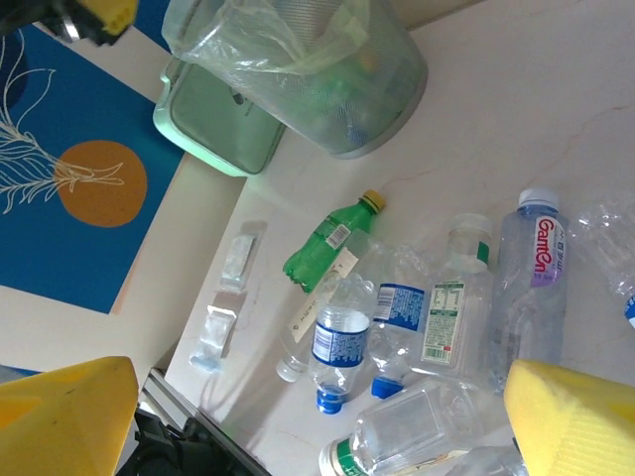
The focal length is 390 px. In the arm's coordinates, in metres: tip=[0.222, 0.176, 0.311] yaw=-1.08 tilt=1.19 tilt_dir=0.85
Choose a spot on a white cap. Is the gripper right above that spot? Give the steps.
White cap: at (546, 197)
Where the gripper would land: (598, 458)
Offset right in the image ~ 0.036 m (measured parallel to the ground, though from here the point appears left of the landing spot)
Offset up in the image ~ 0.199 m
Image right, in the arm's axes = (cos(yaw), sin(yaw)) = (cos(-1.08), sin(-1.08)) = (0.471, -0.882)
Image up, in the arm's axes = (-sin(yaw), cos(yaw)) = (0.882, 0.471)
Move = offset right * image right + offset up * image up = 0.036 * (0.471, -0.882) + 0.199 * (0.882, 0.471) = (0.192, 0.062) m
Target = tip + move = (0.222, 0.176) + (0.192, 0.062) = (0.414, 0.238) m
Distance to move = sqrt(0.192**2 + 0.062**2) = 0.202 m
Lined up (within 0.02 m)? 0.202 >= 0.02, so no
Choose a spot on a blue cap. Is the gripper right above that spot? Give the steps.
Blue cap: at (382, 389)
Where the gripper would land: (598, 458)
Offset right in the image ~ -0.156 m
Offset up in the image ~ 0.065 m
Image right, in the arm's axes = (cos(yaw), sin(yaw)) = (cos(-1.08), sin(-1.08)) = (0.471, -0.882)
Image up, in the arm's axes = (-sin(yaw), cos(yaw)) = (0.882, 0.471)
Move = offset right * image right + offset up * image up = -0.156 * (0.471, -0.882) + 0.065 * (0.882, 0.471) = (-0.016, 0.168) m
Target = tip + move = (0.222, 0.176) + (-0.016, 0.168) = (0.206, 0.344) m
Distance to move = sqrt((-0.016)**2 + 0.168**2) = 0.169 m
Lined up (within 0.02 m)? 0.169 >= 0.02, so no
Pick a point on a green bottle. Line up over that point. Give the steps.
Green bottle: at (312, 260)
Where the gripper would land: (598, 458)
Offset right in the image ~ -0.230 m
Offset up in the image ~ 0.229 m
Image right, in the arm's axes = (cos(yaw), sin(yaw)) = (cos(-1.08), sin(-1.08)) = (0.471, -0.882)
Image up, in the arm's axes = (-sin(yaw), cos(yaw)) = (0.882, 0.471)
Move = offset right * image right + offset up * image up = -0.230 * (0.471, -0.882) + 0.229 * (0.882, 0.471) = (0.094, 0.311) m
Target = tip + move = (0.222, 0.176) + (0.094, 0.311) = (0.316, 0.487) m
Distance to move = sqrt(0.094**2 + 0.311**2) = 0.325 m
Lined up before the move (within 0.02 m)? 0.325 >= 0.02, so no
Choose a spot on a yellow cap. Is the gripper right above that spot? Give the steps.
Yellow cap: at (371, 197)
Where the gripper would land: (598, 458)
Offset right in the image ~ -0.152 m
Offset up in the image ~ 0.309 m
Image right, in the arm's axes = (cos(yaw), sin(yaw)) = (cos(-1.08), sin(-1.08)) = (0.471, -0.882)
Image up, in the arm's axes = (-sin(yaw), cos(yaw)) = (0.882, 0.471)
Move = offset right * image right + offset up * image up = -0.152 * (0.471, -0.882) + 0.309 * (0.882, 0.471) = (0.201, 0.280) m
Target = tip + move = (0.222, 0.176) + (0.201, 0.280) = (0.423, 0.456) m
Distance to move = sqrt(0.201**2 + 0.280**2) = 0.345 m
Lined up (within 0.02 m)? 0.345 >= 0.02, so no
